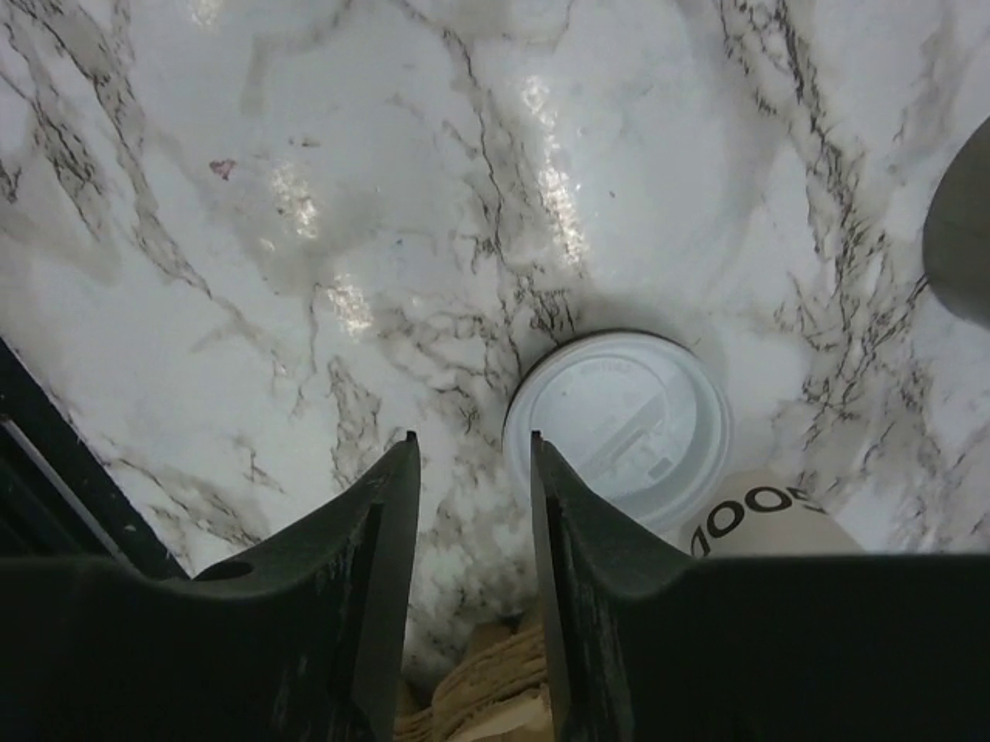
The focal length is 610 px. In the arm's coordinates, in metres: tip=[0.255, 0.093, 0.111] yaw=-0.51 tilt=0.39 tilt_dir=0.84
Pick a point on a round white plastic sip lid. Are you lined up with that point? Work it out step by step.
Round white plastic sip lid: pixel (630, 408)
Spot straight below the gripper: (459, 303)
Error right in the image ≈ 0.068 m
Error up in the image ≈ -0.044 m
Image right, in the arm's axes = (cos(yaw), sin(yaw)) = (cos(-0.51), sin(-0.51)) = (0.873, -0.488)
Image up, in the arm's axes = (-sin(yaw), cos(yaw)) = (0.488, 0.873)
Move = error right * image right + error up * image up = 0.068 * (0.873, -0.488) + (-0.044) * (0.488, 0.873) = (0.038, -0.072) m
Target = tip + move = (0.255, 0.093) + (0.038, -0.072) = (0.293, 0.021) m
Distance to move = sqrt(0.038^2 + (-0.072)^2) = 0.081 m
Lined up (within 0.02 m)? 0.081 >= 0.02, so no
